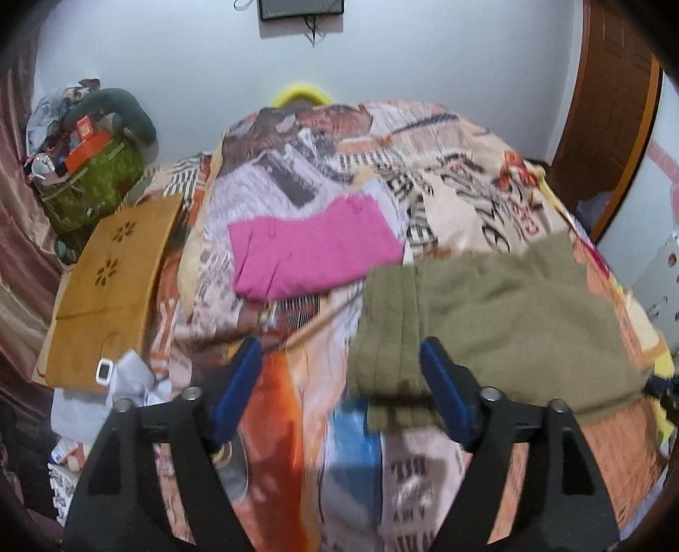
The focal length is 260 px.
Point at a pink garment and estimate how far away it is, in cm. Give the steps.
Pixel: (329, 250)
Endpoints: (235, 267), (391, 230)
Apparent span = √((391 - 235)² + (267 - 230)²) = 160 px
True span ≈ 24.0 cm
Distance = focal length · true span / apparent span = 260 · 24.0 / 160 = 39.0 cm
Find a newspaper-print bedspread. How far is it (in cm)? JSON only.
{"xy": [305, 478], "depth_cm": 17.2}
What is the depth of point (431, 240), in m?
0.333
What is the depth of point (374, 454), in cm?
17.8
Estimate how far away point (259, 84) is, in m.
1.050
